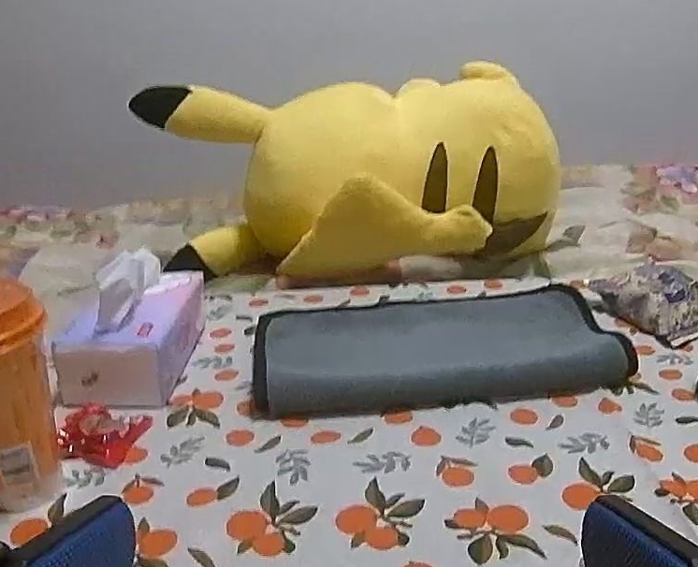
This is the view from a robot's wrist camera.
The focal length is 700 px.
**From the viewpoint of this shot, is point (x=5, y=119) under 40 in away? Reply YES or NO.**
NO.

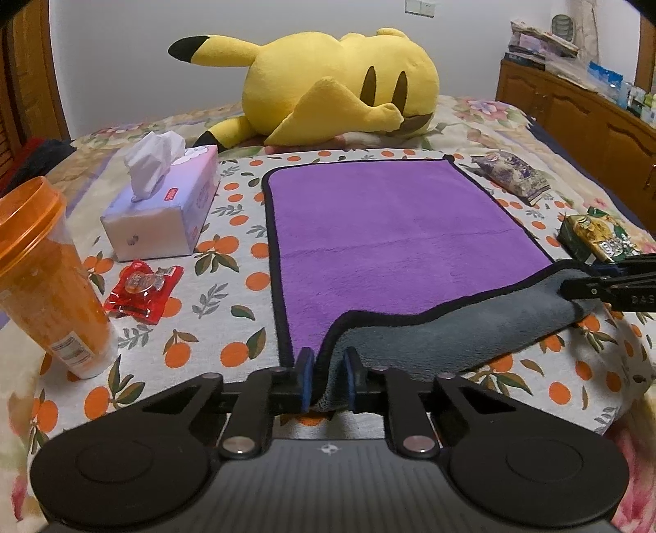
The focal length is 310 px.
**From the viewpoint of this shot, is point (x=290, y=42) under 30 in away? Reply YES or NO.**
YES.

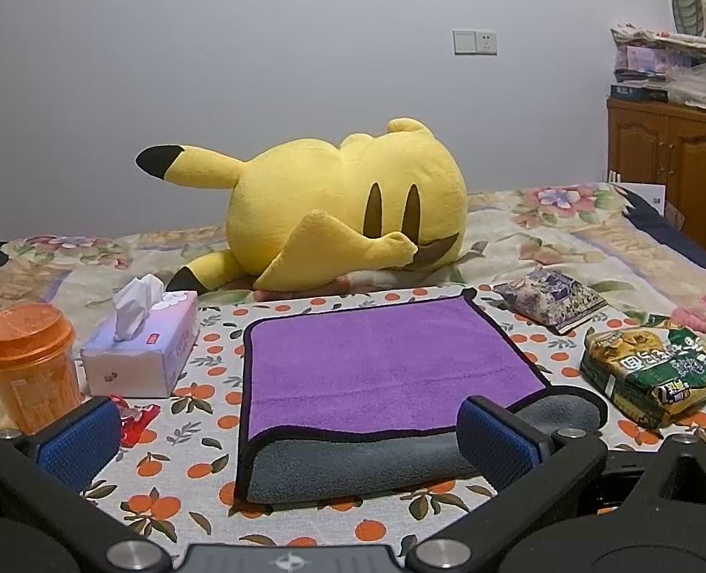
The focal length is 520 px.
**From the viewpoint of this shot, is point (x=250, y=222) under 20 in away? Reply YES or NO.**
NO.

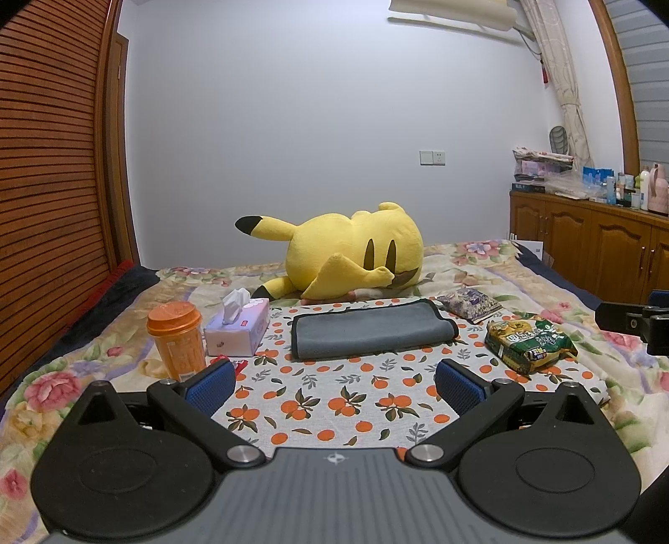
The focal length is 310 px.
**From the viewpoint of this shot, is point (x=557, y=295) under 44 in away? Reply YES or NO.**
YES.

